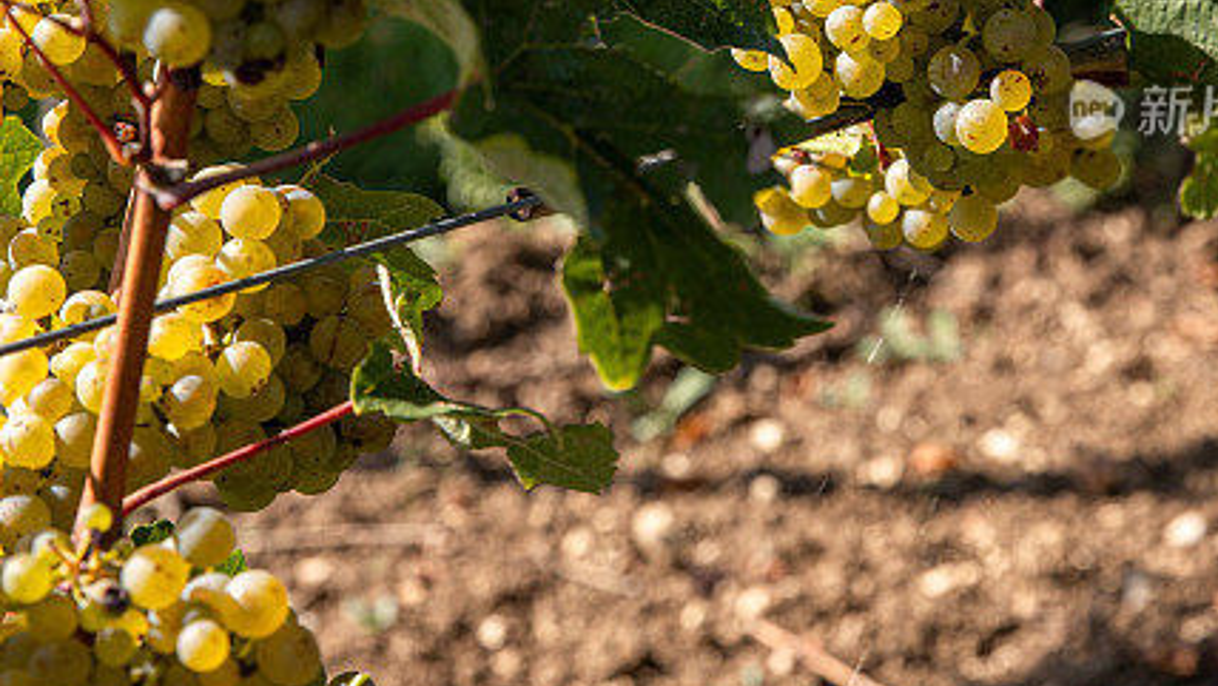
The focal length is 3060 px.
What distance separates the green leaf at (485, 425) from the camera?
[1] 148.3 cm [2] 83.8 cm
=> [2]
